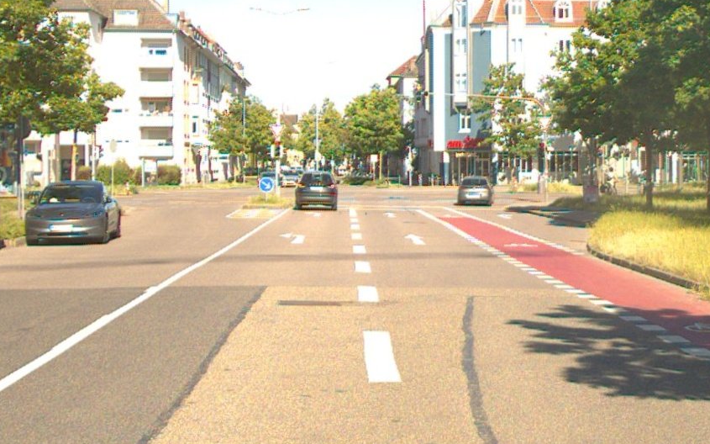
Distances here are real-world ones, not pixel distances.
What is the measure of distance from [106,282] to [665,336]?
9553 millimetres

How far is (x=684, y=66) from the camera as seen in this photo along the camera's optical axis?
37.2m

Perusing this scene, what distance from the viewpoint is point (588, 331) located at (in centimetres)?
1358

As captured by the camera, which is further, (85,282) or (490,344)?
(85,282)

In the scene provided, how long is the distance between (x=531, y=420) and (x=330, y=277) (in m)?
12.2

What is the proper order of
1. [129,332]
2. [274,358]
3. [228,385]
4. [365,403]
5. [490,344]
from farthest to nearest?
[129,332] > [490,344] > [274,358] > [228,385] > [365,403]

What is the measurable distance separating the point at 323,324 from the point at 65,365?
3477 mm

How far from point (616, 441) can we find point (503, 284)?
12.2 meters

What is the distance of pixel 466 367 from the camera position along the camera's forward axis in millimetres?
11282

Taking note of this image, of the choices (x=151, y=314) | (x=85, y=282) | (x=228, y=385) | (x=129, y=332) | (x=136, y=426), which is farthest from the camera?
(x=85, y=282)

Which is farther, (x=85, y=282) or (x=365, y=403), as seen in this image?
(x=85, y=282)

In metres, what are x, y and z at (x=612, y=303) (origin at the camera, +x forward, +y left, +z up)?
(16.50, -3.16, -0.96)

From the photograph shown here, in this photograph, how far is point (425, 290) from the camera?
18447 millimetres

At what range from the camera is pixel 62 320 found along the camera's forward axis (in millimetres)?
14966

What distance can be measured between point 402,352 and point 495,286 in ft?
24.2

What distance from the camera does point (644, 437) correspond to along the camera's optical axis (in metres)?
8.04

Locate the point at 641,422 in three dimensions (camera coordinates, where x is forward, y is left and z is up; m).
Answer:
(8.49, -1.81, -1.21)

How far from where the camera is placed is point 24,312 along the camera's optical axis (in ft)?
52.7

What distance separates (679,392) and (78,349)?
216 inches

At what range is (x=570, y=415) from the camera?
8.78 m

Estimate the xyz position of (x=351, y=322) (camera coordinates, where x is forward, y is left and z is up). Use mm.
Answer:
(14379, 31, -1006)

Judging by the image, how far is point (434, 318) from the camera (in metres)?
15.0

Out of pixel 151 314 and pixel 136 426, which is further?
pixel 151 314
